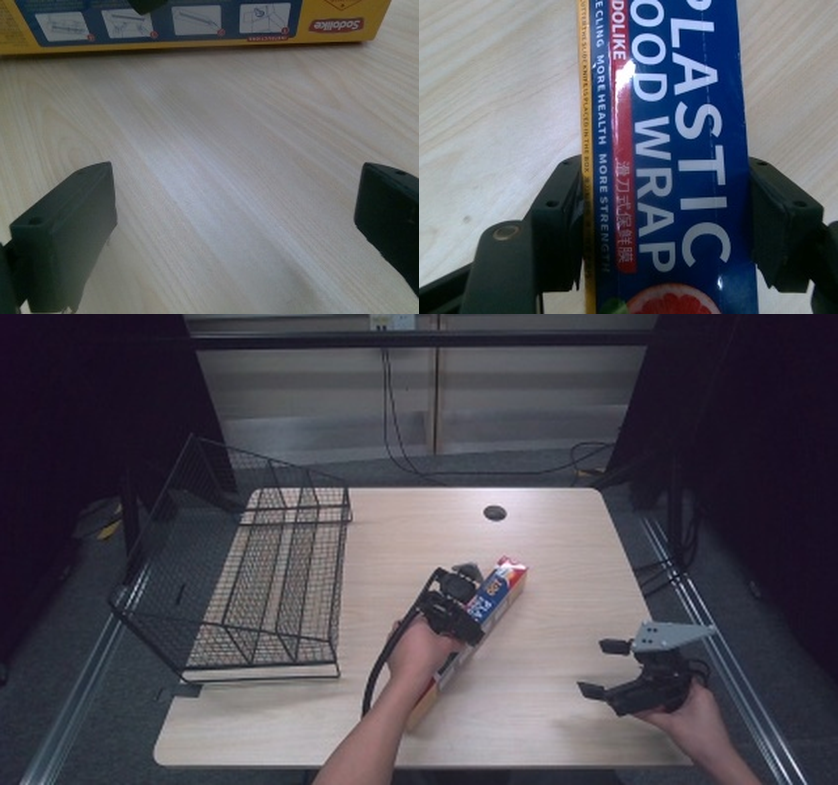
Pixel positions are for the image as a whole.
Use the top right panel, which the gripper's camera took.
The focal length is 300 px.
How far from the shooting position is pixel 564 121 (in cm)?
14.6

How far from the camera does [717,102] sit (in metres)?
0.090

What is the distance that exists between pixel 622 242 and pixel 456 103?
0.111 metres

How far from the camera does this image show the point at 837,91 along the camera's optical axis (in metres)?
0.162

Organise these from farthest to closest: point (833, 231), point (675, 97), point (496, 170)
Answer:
point (496, 170) > point (675, 97) > point (833, 231)

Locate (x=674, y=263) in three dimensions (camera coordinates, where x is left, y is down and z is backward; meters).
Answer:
(-0.012, 0.029, -0.081)

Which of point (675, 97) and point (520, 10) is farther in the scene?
point (520, 10)

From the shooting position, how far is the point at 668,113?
87mm

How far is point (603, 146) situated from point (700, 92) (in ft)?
0.109

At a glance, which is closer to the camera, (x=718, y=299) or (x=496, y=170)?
(x=718, y=299)

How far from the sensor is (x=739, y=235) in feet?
0.280

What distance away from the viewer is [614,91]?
0.087 m

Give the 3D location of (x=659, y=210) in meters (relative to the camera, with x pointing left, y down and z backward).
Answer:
(-0.008, 0.015, -0.083)

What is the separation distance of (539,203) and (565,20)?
0.361ft

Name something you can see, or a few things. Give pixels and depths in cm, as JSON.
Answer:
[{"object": "box", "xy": [677, 96], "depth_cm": 8.8}]

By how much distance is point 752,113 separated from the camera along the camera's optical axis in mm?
156

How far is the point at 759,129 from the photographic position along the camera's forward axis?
15.6 centimetres
